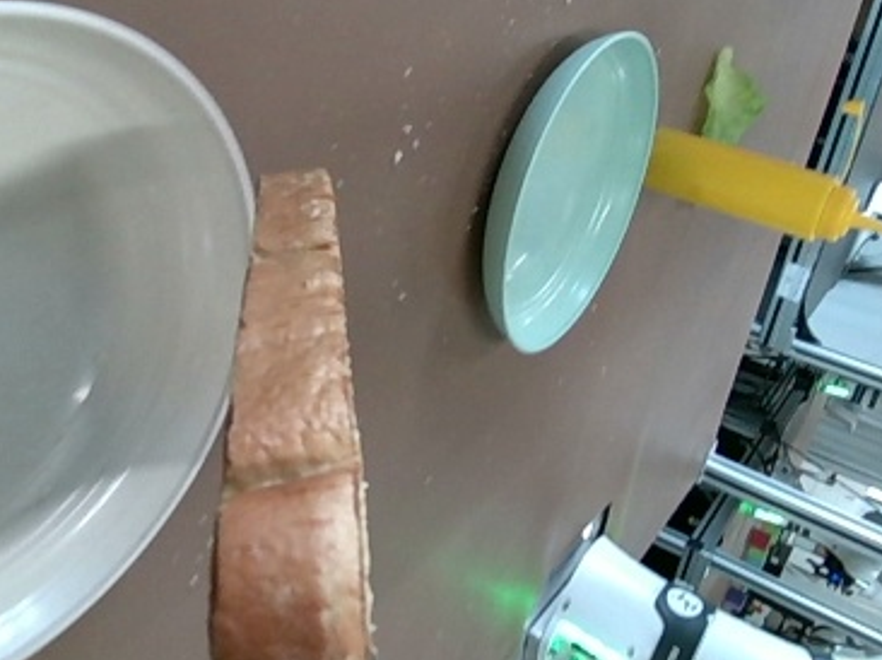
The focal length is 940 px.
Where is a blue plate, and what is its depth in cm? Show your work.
Location: (577, 162)
Endpoints: (512, 342), (623, 32)
Size in the image = √((623 − 512)² + (342 − 32)²) = 329 px
Actual size ≈ 19.3 cm
Distance = focal length × actual size / size in the image = 940 × 19.3 / 329 = 55.1 cm
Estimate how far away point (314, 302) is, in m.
0.150
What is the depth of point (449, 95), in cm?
44.7
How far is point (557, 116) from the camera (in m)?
0.545
